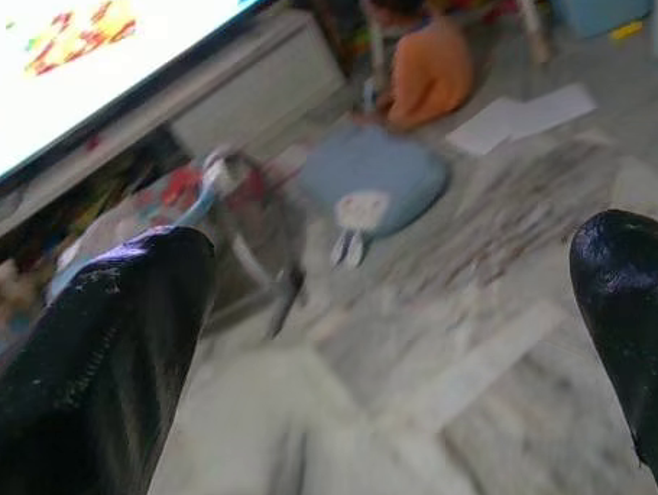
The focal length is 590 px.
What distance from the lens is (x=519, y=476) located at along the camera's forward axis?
865mm

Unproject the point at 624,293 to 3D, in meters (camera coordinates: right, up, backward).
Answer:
(0.041, -0.006, -0.079)

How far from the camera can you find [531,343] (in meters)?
0.99

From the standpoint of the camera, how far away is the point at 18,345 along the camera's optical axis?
0.07 m

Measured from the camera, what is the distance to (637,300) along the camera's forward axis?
7.6 centimetres

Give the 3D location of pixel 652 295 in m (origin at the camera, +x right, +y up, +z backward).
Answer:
(0.041, -0.006, -0.073)

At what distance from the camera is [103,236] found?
143.9cm

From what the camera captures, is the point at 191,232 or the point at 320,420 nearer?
the point at 191,232

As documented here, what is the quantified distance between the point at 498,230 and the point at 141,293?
119.0 cm

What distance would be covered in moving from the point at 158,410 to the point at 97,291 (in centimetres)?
1.8

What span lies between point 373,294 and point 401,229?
185mm

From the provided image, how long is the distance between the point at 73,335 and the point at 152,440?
20 mm

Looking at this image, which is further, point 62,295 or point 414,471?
point 414,471

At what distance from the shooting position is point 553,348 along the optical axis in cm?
97.2

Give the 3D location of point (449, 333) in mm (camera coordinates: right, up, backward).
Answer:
(222, -159, -1086)

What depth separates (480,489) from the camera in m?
0.88

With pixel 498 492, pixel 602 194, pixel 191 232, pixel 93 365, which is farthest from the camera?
pixel 602 194

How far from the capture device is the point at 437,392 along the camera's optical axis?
1.02 meters

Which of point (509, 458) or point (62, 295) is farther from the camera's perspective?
point (509, 458)

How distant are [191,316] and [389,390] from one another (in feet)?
3.31

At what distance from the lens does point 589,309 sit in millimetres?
90

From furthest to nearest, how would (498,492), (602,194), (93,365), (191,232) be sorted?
(602,194) > (498,492) > (191,232) > (93,365)

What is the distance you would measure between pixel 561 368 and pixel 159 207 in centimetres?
109.8
